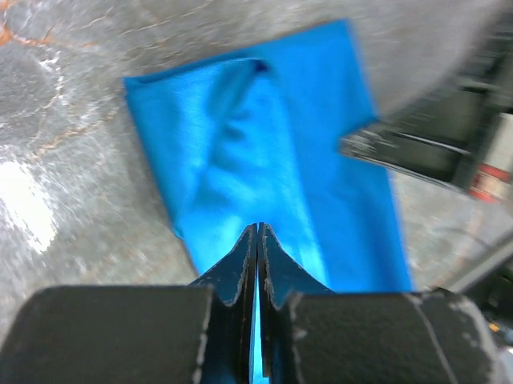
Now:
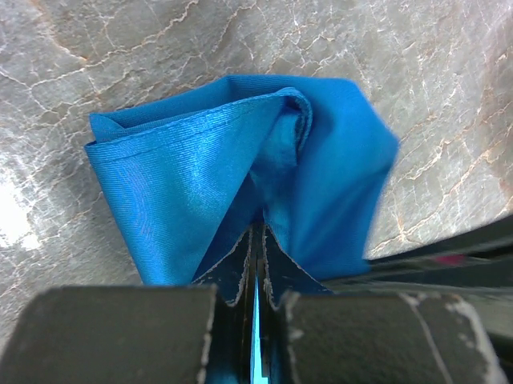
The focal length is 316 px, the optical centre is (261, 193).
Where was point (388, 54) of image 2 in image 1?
[366, 36]
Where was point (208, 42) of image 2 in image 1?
[232, 15]
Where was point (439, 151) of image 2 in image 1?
hidden
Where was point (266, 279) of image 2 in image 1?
on the gripper
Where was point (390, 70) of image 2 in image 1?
[368, 47]
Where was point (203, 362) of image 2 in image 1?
on the gripper
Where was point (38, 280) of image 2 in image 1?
[113, 162]
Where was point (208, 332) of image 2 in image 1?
on the gripper
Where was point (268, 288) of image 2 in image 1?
on the gripper
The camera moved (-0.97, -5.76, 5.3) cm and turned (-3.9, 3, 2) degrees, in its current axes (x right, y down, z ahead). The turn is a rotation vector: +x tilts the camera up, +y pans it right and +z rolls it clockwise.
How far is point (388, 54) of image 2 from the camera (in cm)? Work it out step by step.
In image 1: (366, 36)
Lens distortion: small
Corrected for the turn = (366, 36) rotated by (3.9, -3, -2) degrees = (345, 8)
Disparity in y = 8 − 54 = -46 px
Pixels from centre = 8 − 193 = -185 px
Depth = (focal length × move down − pixels from centre × move ahead) ÷ disparity = (316 × (-5.76) − (-185) × 5.3) ÷ (-46) = (-1820.16 − (-980.5)) ÷ (-46) = -839.66 ÷ (-46) = 18.3 cm
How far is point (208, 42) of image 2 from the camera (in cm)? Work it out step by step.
In image 1: (232, 15)
Lens distortion: small
Corrected for the turn = (232, 15) rotated by (3.9, -3, -2) degrees = (207, -14)
Disparity in y = -14 − 42 = -56 px
Pixels from centre = -14 − 193 = -207 px
Depth = (focal length × move down − pixels from centre × move ahead) ÷ disparity = (316 × (-5.76) − (-207) × 5.3) ÷ (-56) = (-1820.16 − (-1097.1)) ÷ (-56) = -723.06 ÷ (-56) = 12.9 cm
